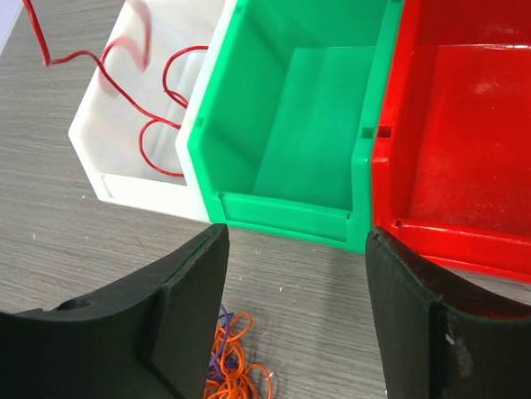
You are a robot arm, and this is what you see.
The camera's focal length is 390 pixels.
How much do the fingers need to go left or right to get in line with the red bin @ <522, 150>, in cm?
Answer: 14.4 to the right
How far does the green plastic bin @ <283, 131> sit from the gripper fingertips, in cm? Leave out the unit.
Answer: 18.1
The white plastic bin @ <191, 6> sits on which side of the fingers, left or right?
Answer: left
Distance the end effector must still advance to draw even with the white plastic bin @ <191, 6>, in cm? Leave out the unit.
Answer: 24.0
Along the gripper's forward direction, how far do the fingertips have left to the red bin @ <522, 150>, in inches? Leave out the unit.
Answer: 3.7
